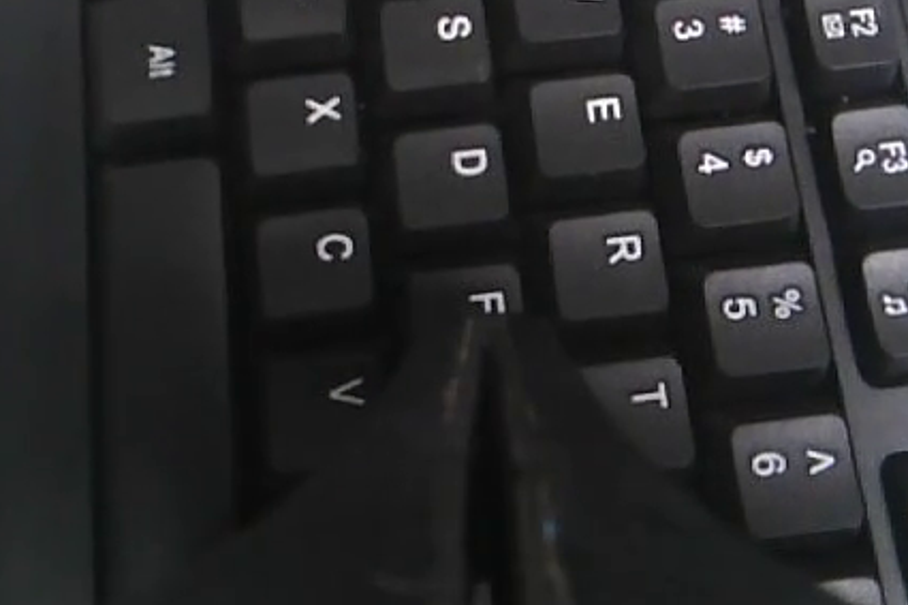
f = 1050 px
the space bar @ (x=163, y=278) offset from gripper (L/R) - 1.6 inches to the left.
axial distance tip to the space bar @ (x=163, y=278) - 0.9 inches.
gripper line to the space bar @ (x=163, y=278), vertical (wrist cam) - 0.4 inches up.
